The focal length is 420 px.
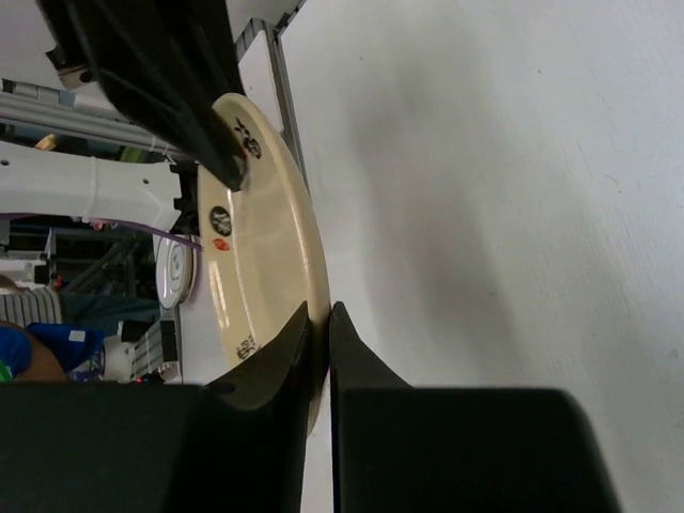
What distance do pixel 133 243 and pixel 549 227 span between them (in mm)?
3433

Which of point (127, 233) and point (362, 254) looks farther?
point (127, 233)

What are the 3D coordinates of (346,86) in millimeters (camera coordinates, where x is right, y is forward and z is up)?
(5, 484, 205)

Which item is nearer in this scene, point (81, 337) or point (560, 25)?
point (560, 25)

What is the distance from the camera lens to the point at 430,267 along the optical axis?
385mm

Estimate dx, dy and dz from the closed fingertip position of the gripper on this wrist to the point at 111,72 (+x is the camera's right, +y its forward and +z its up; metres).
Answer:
(-0.097, 0.036, 0.102)

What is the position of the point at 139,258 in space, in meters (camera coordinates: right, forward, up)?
(-1.617, 3.320, 0.039)

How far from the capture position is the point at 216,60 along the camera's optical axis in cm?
18.1

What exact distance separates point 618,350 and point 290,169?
24.7 centimetres

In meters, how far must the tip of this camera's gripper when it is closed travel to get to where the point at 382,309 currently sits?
0.285

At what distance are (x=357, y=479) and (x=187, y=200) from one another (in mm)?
489

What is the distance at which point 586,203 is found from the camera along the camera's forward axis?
0.283 m

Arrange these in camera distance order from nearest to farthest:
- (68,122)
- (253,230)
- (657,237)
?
(253,230)
(657,237)
(68,122)

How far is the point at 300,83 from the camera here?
1.833 feet

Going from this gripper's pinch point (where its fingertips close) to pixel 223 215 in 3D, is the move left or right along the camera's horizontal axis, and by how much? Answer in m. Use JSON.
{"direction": "left", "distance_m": 0.057}

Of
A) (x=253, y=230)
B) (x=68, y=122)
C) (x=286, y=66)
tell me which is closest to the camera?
(x=253, y=230)

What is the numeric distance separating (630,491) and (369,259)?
0.282m

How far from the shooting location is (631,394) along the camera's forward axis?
0.260 meters

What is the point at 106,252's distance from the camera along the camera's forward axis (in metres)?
3.008

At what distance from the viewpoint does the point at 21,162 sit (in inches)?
15.16

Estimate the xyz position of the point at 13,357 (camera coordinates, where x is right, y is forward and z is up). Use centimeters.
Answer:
(-71.2, 89.5, -20.5)

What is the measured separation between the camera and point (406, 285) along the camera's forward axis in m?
0.406

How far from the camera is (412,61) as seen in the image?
408 mm

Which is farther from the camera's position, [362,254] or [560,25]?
[362,254]

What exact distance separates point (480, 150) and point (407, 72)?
0.125 metres

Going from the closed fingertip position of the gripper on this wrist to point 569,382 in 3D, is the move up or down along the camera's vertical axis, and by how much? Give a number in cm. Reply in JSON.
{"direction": "down", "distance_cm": 6.6}

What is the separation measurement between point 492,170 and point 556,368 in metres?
0.159
